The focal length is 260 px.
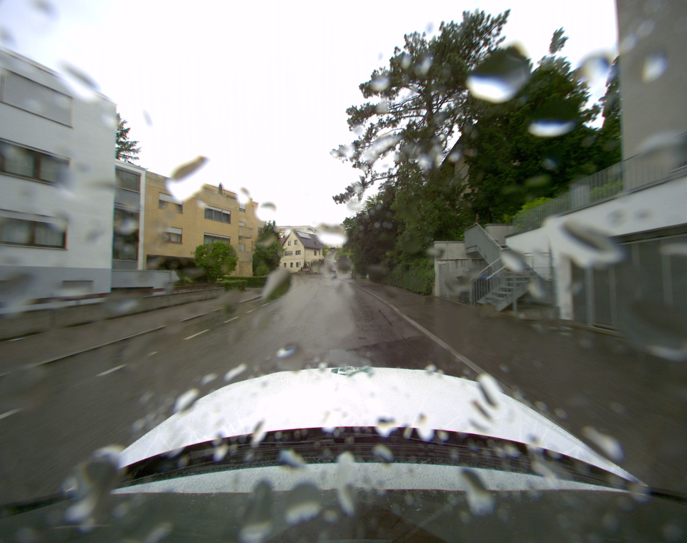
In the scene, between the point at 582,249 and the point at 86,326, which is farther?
the point at 582,249

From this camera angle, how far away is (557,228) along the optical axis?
8050 millimetres

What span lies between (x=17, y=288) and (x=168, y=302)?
6.04 metres

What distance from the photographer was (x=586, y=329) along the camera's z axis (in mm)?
6555

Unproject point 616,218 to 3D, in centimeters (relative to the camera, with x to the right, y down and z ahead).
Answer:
(645, -122, 618)

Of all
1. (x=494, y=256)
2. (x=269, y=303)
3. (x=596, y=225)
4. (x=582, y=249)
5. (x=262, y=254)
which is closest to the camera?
(x=596, y=225)

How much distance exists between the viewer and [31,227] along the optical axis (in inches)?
421

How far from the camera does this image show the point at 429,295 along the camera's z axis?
13.8 meters

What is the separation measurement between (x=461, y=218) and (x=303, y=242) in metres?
56.1

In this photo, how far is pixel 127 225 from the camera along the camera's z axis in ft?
66.4

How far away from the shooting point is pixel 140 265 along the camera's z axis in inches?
808

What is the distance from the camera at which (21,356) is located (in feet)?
15.3

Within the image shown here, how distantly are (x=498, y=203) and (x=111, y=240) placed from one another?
20.6 meters

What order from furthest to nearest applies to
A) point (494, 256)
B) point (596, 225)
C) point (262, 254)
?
1. point (262, 254)
2. point (494, 256)
3. point (596, 225)

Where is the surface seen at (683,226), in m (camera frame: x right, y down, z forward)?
(6.67, -0.86, 5.11)

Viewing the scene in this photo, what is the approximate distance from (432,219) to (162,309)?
13394 mm

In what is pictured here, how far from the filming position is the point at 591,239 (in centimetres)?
703

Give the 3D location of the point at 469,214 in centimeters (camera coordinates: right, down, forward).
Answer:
(772, -350, 1638)

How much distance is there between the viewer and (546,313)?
8.06m

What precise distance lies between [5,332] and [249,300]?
921 cm

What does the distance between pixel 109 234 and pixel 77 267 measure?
196 centimetres

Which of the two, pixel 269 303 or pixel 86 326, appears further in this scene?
pixel 269 303

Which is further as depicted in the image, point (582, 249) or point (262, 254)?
point (262, 254)
